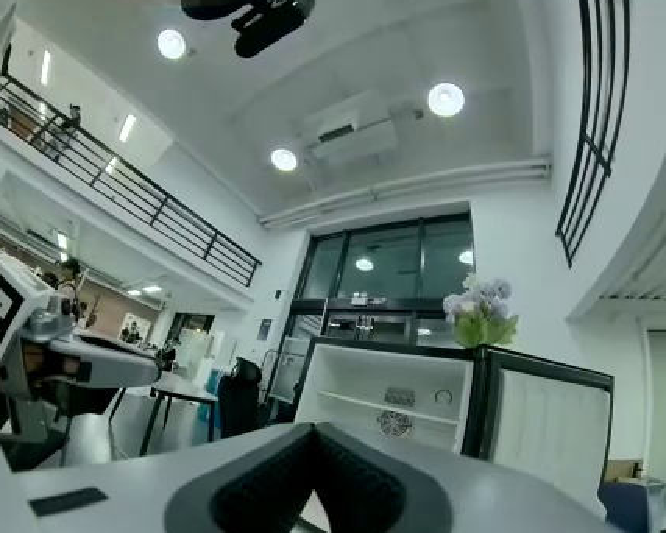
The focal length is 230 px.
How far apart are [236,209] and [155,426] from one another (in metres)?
4.76

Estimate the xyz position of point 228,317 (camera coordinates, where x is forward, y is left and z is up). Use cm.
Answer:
(529.0, 255.0, -118.4)

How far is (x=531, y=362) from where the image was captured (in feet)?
1.11

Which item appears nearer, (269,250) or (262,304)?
(262,304)

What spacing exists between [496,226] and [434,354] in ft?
12.50

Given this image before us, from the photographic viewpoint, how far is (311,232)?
18.249 feet

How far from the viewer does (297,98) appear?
3.90 meters

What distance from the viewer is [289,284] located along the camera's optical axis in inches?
191.62

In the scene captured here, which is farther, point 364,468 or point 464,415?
point 464,415

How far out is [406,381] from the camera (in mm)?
614

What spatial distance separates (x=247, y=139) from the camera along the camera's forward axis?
4.65 meters

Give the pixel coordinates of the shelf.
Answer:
(378,405)

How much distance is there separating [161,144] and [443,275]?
19.701 ft

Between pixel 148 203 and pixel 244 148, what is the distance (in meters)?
2.31

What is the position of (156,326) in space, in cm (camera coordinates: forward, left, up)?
(567.6, 518.1, -159.4)

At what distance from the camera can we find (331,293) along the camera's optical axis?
4567 millimetres

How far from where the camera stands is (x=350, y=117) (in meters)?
3.60

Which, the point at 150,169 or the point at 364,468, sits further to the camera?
the point at 150,169
